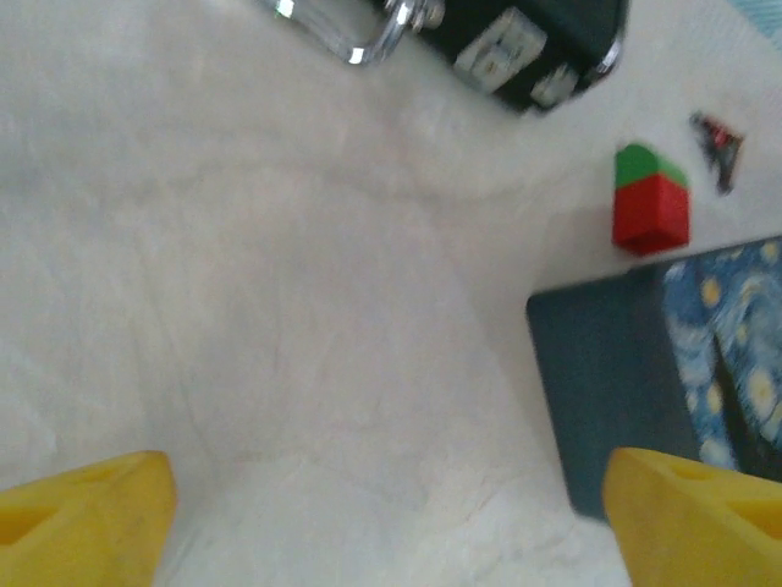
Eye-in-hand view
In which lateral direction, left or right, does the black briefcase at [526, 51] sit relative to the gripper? right
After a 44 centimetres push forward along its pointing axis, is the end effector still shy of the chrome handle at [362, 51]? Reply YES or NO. NO
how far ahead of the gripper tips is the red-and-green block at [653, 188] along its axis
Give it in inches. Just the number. 8.7
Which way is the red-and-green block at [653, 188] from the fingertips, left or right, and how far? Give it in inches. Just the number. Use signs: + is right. 6.5
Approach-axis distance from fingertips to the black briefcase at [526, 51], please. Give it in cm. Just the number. 18.8
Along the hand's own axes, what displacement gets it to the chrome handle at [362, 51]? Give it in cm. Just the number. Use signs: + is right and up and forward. [-1.1, 7.7, 18.4]
